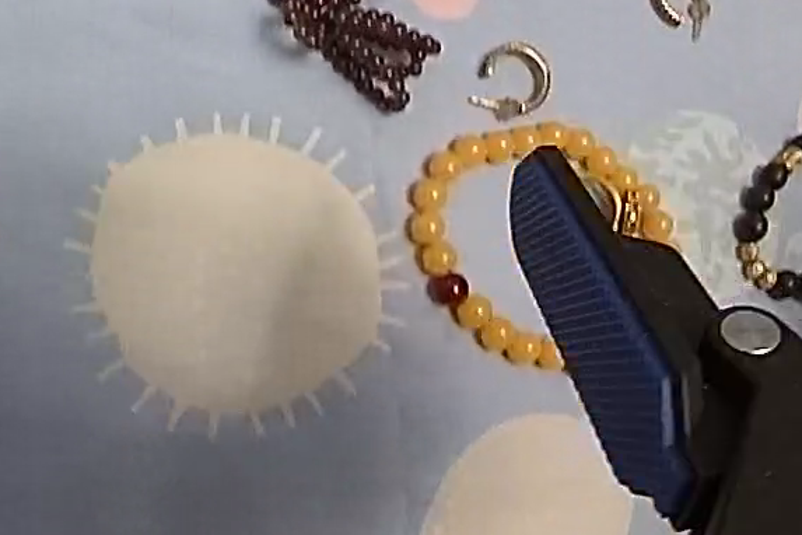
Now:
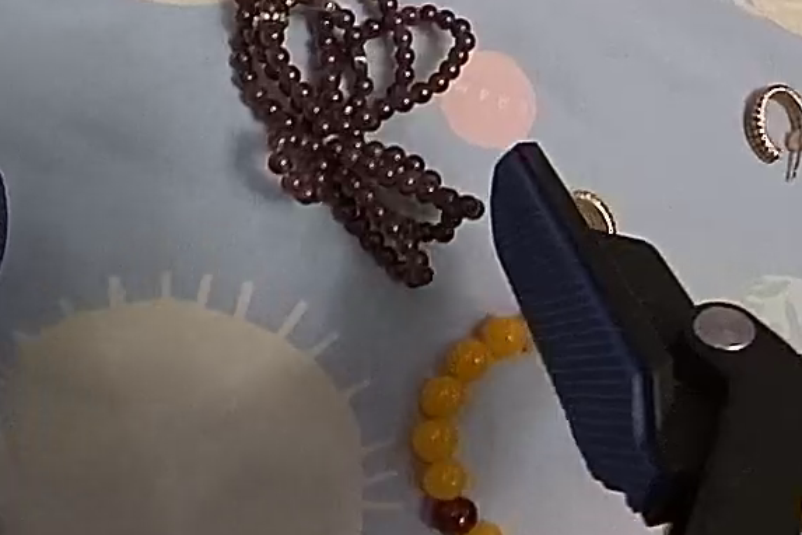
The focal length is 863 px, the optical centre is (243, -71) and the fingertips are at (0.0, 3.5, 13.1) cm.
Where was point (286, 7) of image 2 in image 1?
out of view
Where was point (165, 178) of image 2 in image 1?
[209, 50]
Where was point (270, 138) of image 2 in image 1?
[283, 17]
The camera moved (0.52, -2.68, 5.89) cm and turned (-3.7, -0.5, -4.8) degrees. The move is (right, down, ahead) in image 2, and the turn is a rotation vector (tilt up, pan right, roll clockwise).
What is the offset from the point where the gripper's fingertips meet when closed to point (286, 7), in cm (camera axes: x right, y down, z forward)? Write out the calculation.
Same point in image 1: out of view, so can't triangulate
Depth ≈ 14.5 cm
Right of the camera = (x − centre x) × depth / focal length = (286 − 243) × 14.5 / 863 = 0.7 cm
Down from the camera = (y − centre y) × depth / focal length = (7 − (-71)) × 14.5 / 863 = 1.3 cm
Offset = (right, down, depth) − fingertips = (0.7, 1.3, 14.5) − (0.0, 3.5, 13.1) = (0.7, -2.2, 1.4) cm
Between the fingers? no
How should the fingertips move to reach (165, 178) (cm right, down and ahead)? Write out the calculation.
Same point in image 1: (209, 50)
Lens distortion: small
Corrected for the turn = (209, 50) rotated by (3.7, 0.5, 4.8) degrees = (209, -9)
Parallax in y = -9 − 178 = -187 px
Pixels from centre = -9 − (-71) = 62 px
Depth = (focal length × move down − pixels from centre × move ahead) / parallax = (863 × (-2.68) − 62 × 5.89) / (-187) = (-2312.84 − 365.18) / (-187) = -2678.02 / (-187) = 14.3 cm
Right of the camera ≈ -1.3 cm
Down from the camera ≈ 4.3 cm
Offset = (right, down, depth) − fingertips = (-1.3, 4.3, 14.3) − (0.0, 3.5, 13.1) = (-1.3, 0.8, 1.2) cm
Between the fingers? maybe
